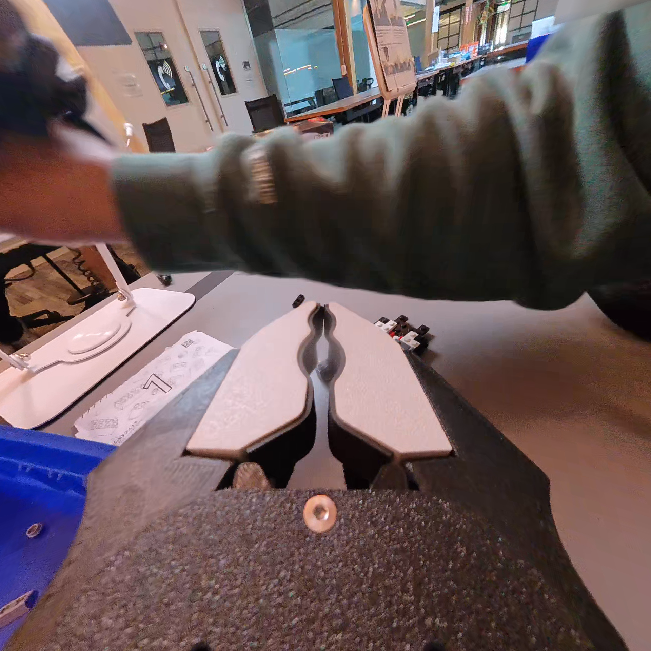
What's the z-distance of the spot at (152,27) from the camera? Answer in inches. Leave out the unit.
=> 145.8
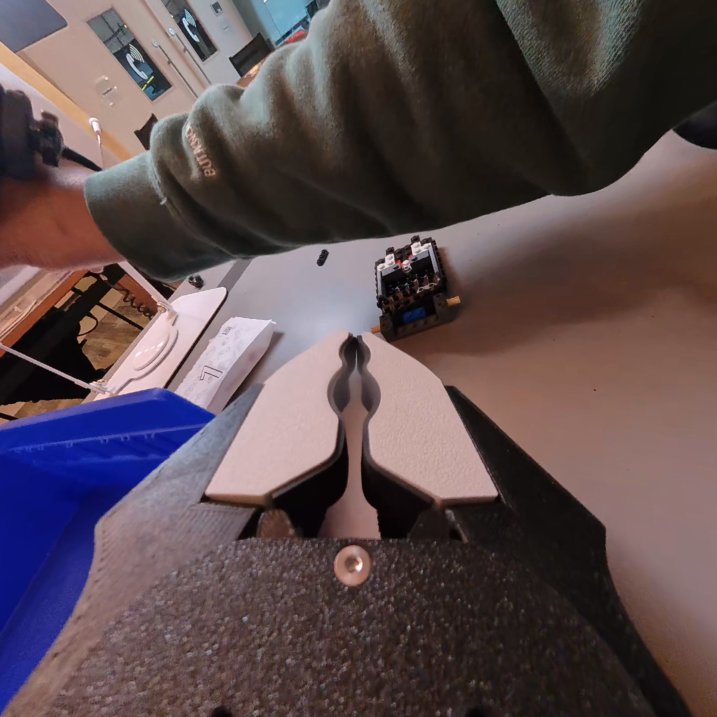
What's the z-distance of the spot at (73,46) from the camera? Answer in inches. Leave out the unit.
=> 129.0
